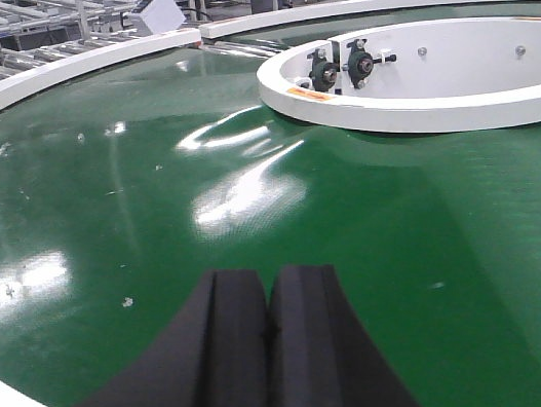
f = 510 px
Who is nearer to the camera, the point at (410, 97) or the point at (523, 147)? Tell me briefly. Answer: The point at (523, 147) is nearer.
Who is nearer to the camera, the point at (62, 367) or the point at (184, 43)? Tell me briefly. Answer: The point at (62, 367) is nearer.
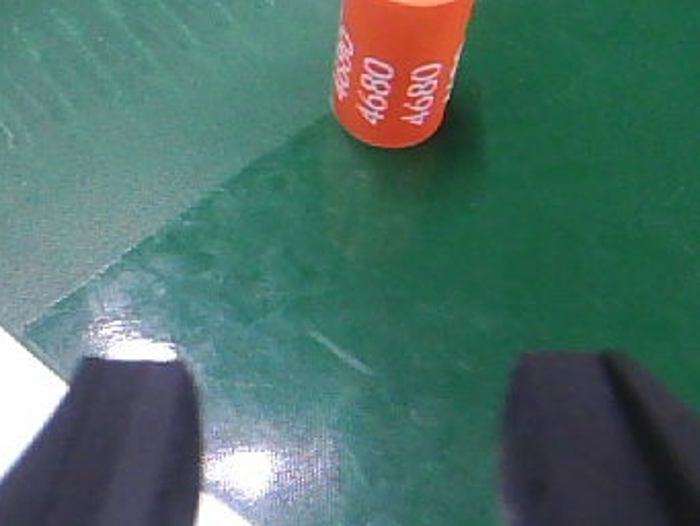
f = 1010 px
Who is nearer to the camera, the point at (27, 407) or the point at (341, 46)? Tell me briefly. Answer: The point at (27, 407) is nearer.
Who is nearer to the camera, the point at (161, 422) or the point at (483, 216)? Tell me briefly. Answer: The point at (161, 422) is nearer.
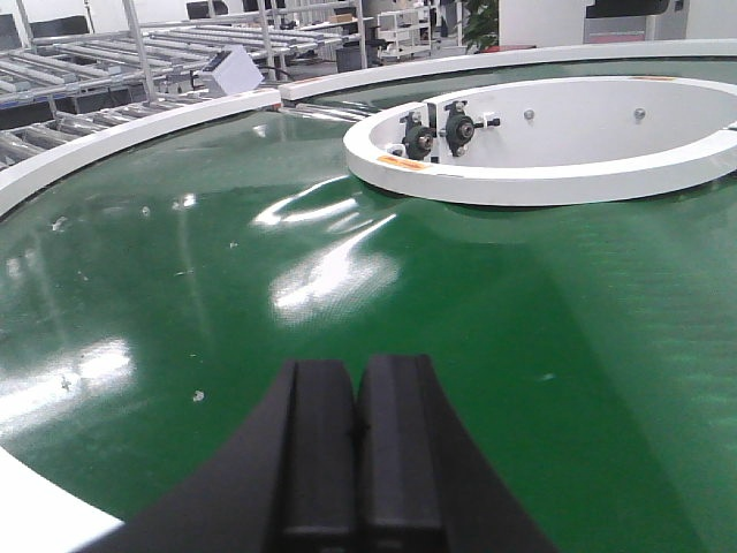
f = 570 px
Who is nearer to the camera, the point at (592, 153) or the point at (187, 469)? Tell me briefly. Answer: The point at (187, 469) is nearer.
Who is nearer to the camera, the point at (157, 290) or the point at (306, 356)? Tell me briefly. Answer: The point at (306, 356) is nearer.
